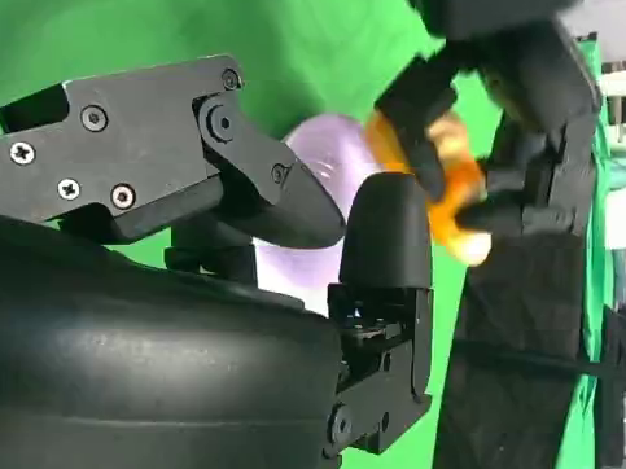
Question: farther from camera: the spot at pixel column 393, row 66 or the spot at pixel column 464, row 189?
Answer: the spot at pixel column 393, row 66

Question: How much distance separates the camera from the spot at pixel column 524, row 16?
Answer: about 165 mm

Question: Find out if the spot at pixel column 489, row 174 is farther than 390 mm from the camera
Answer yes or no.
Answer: no

